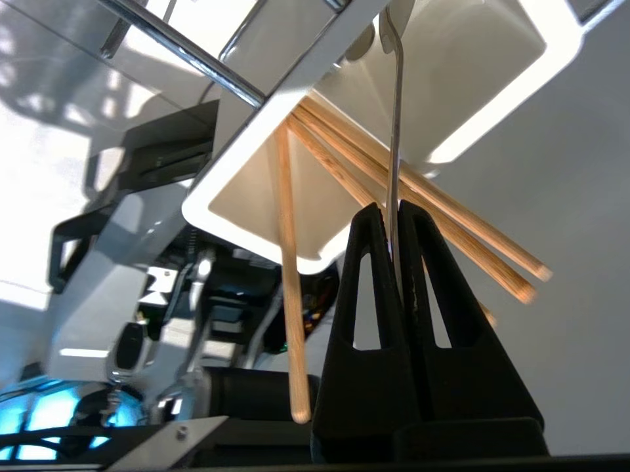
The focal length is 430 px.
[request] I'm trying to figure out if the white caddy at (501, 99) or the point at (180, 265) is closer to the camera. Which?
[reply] The white caddy at (501, 99).
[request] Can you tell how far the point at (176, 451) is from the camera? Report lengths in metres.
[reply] Around 0.414 m.
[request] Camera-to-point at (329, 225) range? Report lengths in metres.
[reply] Around 0.215 m.
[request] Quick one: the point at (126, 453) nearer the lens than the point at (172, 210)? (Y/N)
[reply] Y.
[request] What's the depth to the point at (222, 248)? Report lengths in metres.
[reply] Around 0.704 m.
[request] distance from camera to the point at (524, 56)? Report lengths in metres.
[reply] Around 0.160 m.
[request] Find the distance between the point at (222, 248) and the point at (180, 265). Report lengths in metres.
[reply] Around 0.086 m.
